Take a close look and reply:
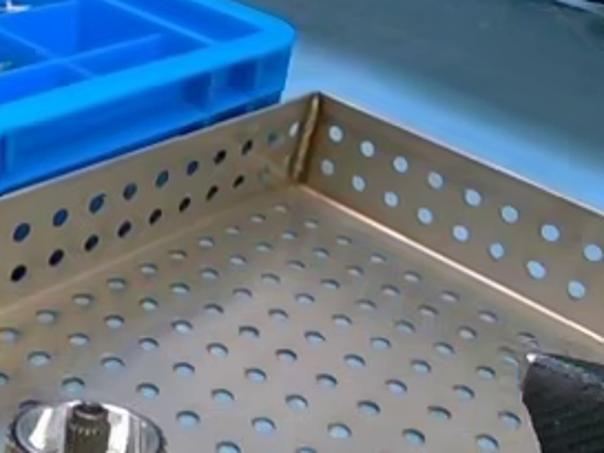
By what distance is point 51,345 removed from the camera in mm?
245

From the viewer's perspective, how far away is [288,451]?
9.25 inches

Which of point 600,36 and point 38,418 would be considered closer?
point 38,418

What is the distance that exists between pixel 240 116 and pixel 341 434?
12.4cm

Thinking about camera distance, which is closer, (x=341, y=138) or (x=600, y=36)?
(x=341, y=138)

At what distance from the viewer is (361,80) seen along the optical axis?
1.565 feet

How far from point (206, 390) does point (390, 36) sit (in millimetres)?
354

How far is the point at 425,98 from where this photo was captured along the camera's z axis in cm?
47.5

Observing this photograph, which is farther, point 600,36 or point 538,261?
point 600,36

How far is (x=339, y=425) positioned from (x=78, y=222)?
10.0 cm

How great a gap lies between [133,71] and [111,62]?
0.077 metres

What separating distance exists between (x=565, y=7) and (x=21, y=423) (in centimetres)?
58.2

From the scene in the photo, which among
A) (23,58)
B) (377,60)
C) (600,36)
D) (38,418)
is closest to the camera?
(38,418)

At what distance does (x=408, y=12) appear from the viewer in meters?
0.606

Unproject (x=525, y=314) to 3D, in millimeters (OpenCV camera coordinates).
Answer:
(76, 32, 322)

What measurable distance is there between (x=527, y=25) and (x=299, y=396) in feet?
1.429

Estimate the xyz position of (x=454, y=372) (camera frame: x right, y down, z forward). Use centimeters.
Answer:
(4.7, 4.6, 28.4)

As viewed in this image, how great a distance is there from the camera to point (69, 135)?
260 millimetres

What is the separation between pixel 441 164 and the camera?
1.105 feet

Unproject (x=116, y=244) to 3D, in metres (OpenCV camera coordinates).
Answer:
(-0.062, 0.006, 0.286)

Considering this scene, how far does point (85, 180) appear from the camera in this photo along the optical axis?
0.843 feet

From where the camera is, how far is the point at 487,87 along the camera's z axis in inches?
19.85

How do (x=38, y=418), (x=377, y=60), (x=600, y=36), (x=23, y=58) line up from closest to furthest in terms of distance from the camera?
(x=38, y=418)
(x=23, y=58)
(x=377, y=60)
(x=600, y=36)
